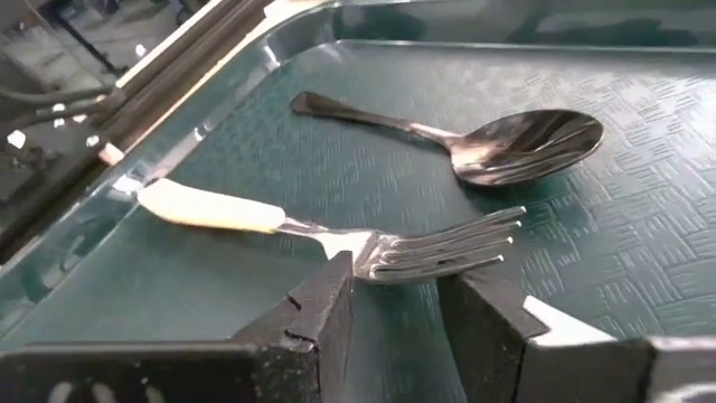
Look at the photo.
1. If my eyes are on the spoon near [535, 141] and I'm where the camera is, should I glance right or left to spot the fork near [394, 258]?
Left.
2. Scanning the photo from top to bottom, which of the fork near [394, 258] or the spoon near [535, 141] would you reach first?
The spoon.
3. Is it accurate to tell a viewer of this photo that the spoon near [535, 141] sits on the right side of the fork near [394, 258]?
Yes.
